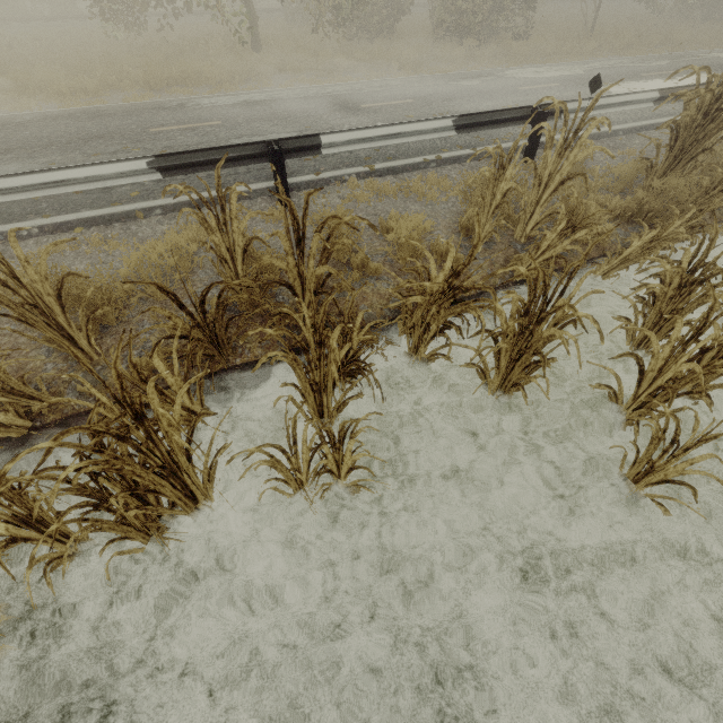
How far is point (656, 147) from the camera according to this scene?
18.1 ft

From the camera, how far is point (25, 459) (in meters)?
3.30

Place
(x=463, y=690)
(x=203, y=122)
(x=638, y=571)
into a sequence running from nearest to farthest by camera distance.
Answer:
(x=463, y=690), (x=638, y=571), (x=203, y=122)

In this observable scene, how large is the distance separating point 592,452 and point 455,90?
36.8 feet

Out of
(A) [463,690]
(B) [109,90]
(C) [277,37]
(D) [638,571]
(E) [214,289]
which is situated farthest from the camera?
(C) [277,37]

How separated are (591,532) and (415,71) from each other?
16.7 meters

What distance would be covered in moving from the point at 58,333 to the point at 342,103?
942 centimetres

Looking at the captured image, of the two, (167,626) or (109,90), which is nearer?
(167,626)

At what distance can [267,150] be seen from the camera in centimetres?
554

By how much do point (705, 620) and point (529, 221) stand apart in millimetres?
4568

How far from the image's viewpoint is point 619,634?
8.63ft

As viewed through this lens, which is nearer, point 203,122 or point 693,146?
point 693,146

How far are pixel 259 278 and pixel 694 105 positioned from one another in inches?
251

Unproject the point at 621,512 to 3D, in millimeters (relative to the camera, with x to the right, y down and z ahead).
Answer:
(2320, 1344, 3221)

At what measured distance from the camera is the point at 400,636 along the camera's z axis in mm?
2602

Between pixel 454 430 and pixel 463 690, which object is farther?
pixel 454 430

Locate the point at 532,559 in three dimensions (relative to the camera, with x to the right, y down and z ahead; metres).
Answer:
(1.40, 1.62, 2.95)

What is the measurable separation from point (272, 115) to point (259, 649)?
10.2 metres

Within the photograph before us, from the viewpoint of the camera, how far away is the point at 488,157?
7453 mm

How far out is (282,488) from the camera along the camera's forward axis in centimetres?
332

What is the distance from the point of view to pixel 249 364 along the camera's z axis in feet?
12.9

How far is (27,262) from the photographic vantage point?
272cm

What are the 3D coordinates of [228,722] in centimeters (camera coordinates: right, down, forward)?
(-84, 229, 229)
